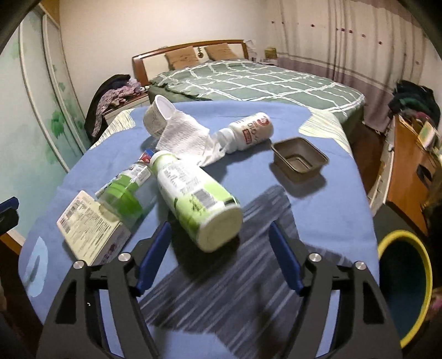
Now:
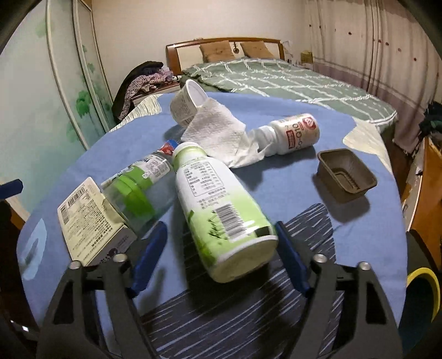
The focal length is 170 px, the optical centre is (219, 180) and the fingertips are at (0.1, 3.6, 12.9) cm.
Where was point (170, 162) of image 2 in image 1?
[150, 168]
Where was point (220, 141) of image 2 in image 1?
[188, 146]
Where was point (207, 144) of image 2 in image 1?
[178, 150]
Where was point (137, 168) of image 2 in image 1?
[125, 175]
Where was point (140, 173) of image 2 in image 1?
[127, 179]
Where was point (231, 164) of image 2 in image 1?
[200, 164]
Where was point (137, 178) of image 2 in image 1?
[126, 183]
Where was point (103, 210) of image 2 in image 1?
[100, 214]
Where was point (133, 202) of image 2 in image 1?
[125, 203]
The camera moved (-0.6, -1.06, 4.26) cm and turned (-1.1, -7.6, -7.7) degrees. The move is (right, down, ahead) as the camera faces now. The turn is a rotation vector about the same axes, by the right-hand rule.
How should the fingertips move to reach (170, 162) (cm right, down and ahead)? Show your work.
In image 1: (150, 168)
Lens distortion: small
With the camera's turn undone = (150, 168) rotated by (1.1, 7.6, 7.7) degrees = (177, 158)
Disparity in x = 177 − 170 = 7 px, too small to triangulate
Estimated depth ≈ 16.7 cm
Right of the camera ≈ -5.0 cm
Down from the camera ≈ -1.8 cm
Offset = (right, down, depth) − fingertips = (-5.0, -1.8, 16.7) − (0.1, 3.6, 12.9) = (-5.1, -5.4, 3.8) cm
Between the fingers? no
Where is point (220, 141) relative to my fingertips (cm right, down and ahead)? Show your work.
In image 1: (188, 146)
Lens distortion: small
With the camera's turn undone = (188, 146) rotated by (1.1, 7.6, 7.7) degrees = (216, 141)
Disparity in x = 216 − 220 = -4 px, too small to triangulate
Estimated depth ≈ 22.3 cm
Right of the camera = (x − centre x) × depth ÷ focal length = (220 − 219) × 22.3 ÷ 170 = 0.1 cm
Down from the camera = (y − centre y) × depth ÷ focal length = (141 − 180) × 22.3 ÷ 170 = -5.1 cm
Offset = (right, down, depth) − fingertips = (0.1, -5.1, 22.3) − (0.1, 3.6, 12.9) = (0.0, -8.7, 9.4) cm
Between the fingers? no
